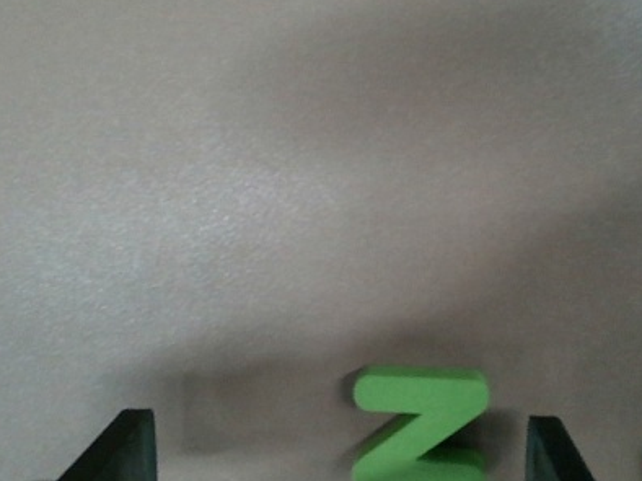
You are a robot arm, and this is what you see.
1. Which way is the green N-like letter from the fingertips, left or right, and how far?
1.6 centimetres to the right.
